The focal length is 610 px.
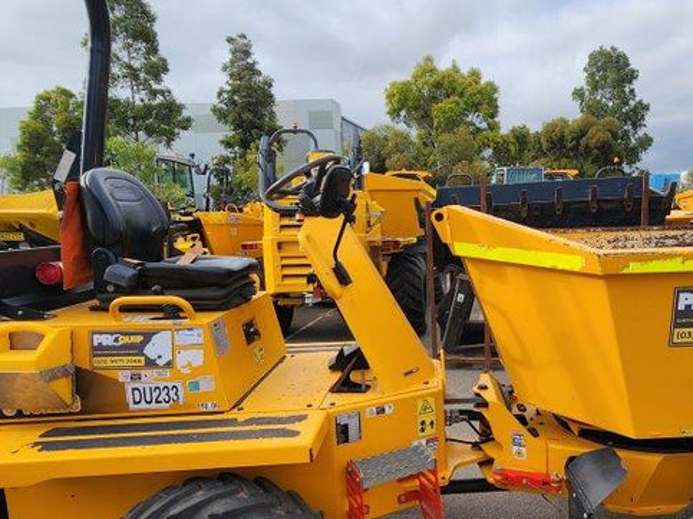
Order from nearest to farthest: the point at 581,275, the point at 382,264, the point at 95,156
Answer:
the point at 581,275, the point at 95,156, the point at 382,264

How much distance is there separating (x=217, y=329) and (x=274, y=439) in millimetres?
551

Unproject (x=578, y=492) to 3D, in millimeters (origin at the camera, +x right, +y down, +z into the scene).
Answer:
(952, 962, 2309)

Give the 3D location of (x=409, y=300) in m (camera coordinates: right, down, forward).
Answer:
(0.86, 0.55, 7.95)

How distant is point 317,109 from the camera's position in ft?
192

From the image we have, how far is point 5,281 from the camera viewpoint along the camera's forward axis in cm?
272

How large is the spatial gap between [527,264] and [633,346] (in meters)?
0.50

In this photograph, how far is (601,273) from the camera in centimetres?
189

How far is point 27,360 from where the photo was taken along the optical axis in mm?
2359

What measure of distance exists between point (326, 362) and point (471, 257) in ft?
3.63

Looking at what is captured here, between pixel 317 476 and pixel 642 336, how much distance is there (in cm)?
142

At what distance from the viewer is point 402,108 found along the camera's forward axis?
103 feet

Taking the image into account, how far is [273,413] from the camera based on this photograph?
2.50m

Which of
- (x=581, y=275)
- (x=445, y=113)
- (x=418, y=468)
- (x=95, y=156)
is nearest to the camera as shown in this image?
(x=581, y=275)

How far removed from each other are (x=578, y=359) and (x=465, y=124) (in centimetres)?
2916

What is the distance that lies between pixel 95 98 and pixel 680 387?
304 centimetres

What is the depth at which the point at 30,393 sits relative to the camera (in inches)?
94.0

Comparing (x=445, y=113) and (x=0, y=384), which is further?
(x=445, y=113)

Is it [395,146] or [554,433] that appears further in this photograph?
[395,146]

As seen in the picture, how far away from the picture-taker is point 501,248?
238 centimetres

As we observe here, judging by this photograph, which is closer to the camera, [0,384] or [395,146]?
[0,384]

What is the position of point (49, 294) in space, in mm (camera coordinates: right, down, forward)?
(-1198, 159, 2857)

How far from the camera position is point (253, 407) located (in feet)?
8.57
